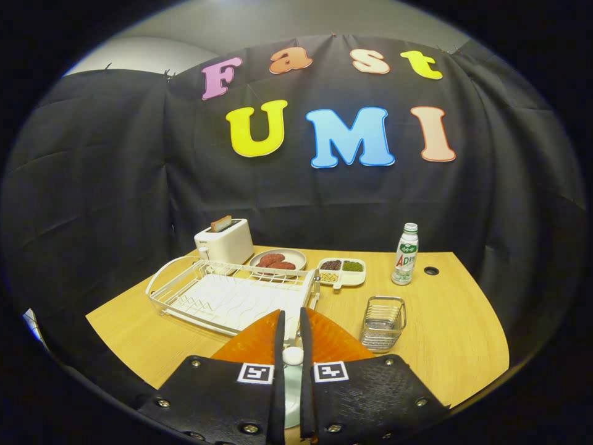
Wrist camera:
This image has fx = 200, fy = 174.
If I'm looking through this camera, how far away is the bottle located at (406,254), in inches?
About 18.8 inches.
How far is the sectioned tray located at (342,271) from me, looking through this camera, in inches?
About 23.7 inches.
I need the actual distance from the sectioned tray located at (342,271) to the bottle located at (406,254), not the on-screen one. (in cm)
About 20.9 centimeters.
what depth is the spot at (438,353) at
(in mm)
About 232 millimeters.
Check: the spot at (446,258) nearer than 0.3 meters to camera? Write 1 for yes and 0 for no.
0
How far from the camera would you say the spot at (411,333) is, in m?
About 0.316 meters.
